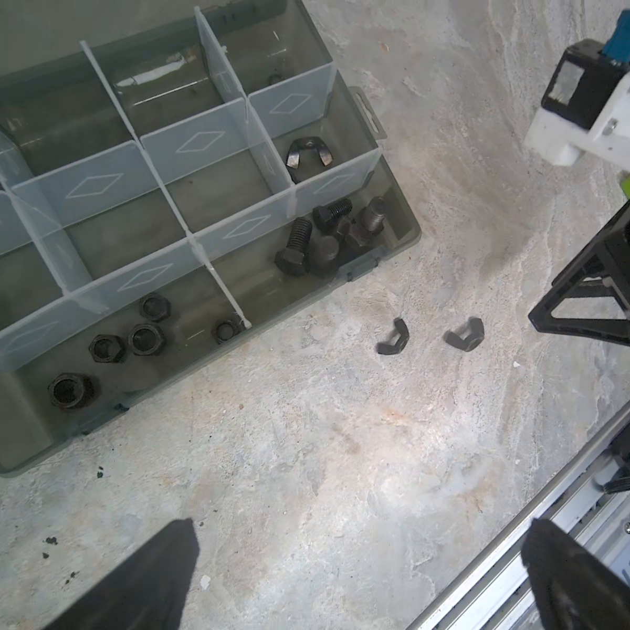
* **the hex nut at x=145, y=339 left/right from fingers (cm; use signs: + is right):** -15.5
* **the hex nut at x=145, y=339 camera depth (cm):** 24.9
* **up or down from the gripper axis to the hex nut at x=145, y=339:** down
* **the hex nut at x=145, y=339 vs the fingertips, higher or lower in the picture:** higher
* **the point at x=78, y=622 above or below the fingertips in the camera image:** below
